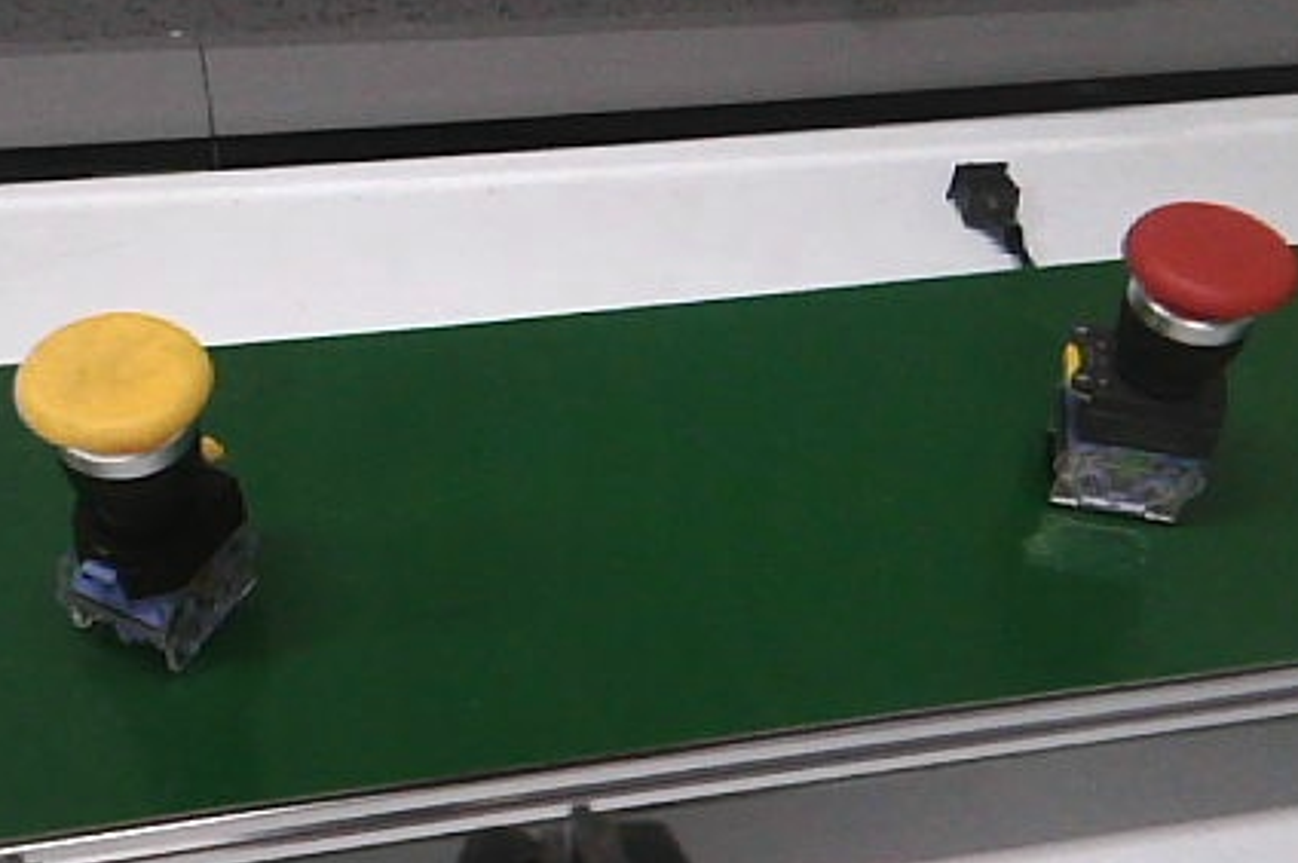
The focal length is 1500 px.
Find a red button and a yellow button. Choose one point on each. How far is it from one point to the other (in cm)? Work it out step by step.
Red button: at (1213, 264), depth ≈ 33.7 cm
Yellow button: at (111, 387), depth ≈ 29.1 cm
Difference in the image plane ≈ 23.5 cm
Depth difference = 33.7 − 29.1 = 4.6 cm
Distance = √(difference in the image plane² + depth difference²) = √(23.5² + 4.6²) = 23.9 cm
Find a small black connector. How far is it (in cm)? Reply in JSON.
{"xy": [981, 191], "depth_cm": 57.7}
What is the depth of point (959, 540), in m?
0.38
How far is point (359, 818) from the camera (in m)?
0.33
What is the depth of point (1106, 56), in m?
0.62
